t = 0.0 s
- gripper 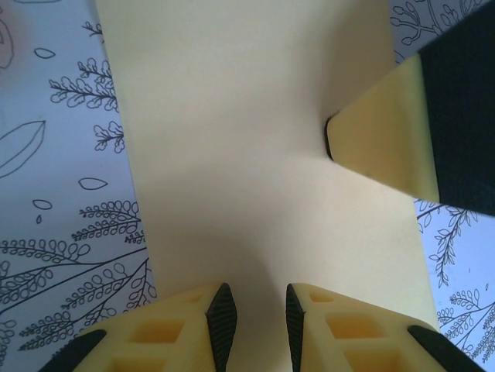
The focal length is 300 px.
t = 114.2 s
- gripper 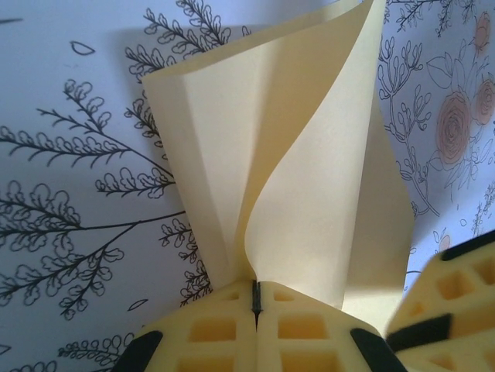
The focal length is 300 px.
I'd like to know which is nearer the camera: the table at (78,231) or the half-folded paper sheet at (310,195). the table
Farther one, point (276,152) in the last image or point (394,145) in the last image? point (394,145) in the last image
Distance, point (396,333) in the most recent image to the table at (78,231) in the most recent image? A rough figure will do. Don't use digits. ten centimetres
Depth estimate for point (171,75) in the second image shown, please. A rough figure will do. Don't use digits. seven centimetres
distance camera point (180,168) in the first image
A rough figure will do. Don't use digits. nine centimetres
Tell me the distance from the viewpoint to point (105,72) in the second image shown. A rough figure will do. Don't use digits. seven centimetres
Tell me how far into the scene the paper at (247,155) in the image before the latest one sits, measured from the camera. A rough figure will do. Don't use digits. ten centimetres
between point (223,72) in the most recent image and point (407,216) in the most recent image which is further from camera point (407,216) in the most recent image
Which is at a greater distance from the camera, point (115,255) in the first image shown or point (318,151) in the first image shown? point (318,151) in the first image shown
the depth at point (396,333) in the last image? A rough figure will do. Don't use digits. ten centimetres
